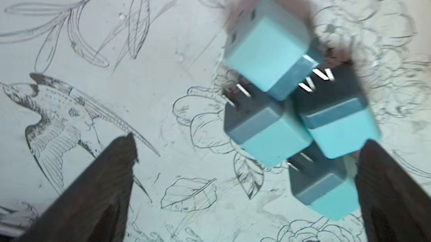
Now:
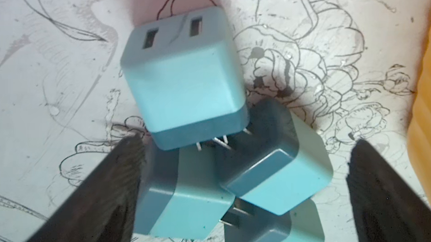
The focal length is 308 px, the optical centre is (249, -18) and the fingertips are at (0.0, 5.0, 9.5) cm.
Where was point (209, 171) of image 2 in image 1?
[289, 114]
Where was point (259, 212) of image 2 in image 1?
[320, 158]
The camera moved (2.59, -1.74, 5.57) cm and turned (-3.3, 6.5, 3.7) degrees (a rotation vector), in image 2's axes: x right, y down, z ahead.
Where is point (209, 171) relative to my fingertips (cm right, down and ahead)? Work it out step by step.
Match in image 1: (289, 114)
Lens distortion: small
Without the rotation = (289, 114) rotated by (3.3, -6.5, -3.7) degrees = (261, 91)
Shift in y = 91 - 171 = -80 px
Pixels from centre = 91 - (-18) = 109 px
Depth = (focal length · move down - pixels from centre · move ahead) / shift = (308 · (-1.74) - 109 · 5.57) / (-80) = (-535.92 - 607.13) / (-80) = -1143.05 / (-80) = 14.3 cm
Right of the camera ≈ -1.8 cm
Down from the camera ≈ 8.3 cm
Offset = (right, down, depth) - fingertips = (-1.8, 8.3, 14.3) - (0.0, 5.0, 9.5) = (-1.8, 3.3, 4.8) cm
Would closing now pinch that exact spot? no
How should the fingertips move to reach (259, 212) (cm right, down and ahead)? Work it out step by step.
Match in image 1: (320, 158)
Lens distortion: small
Without the rotation = (320, 158) rotated by (3.3, -6.5, -3.7) degrees = (292, 128)
Shift in y = 128 - 212 = -84 px
Pixels from centre = 128 - (-18) = 146 px
Depth = (focal length · move down - pixels from centre · move ahead) / shift = (308 · (-1.74) - 146 · 5.57) / (-84) = (-535.92 - 813.22) / (-84) = -1349.14 / (-84) = 16.1 cm
Right of the camera ≈ 0.5 cm
Down from the camera ≈ 11.2 cm
Offset = (right, down, depth) - fingertips = (0.5, 11.2, 16.1) - (0.0, 5.0, 9.5) = (0.5, 6.2, 6.6) cm
Would closing now pinch that exact spot? no
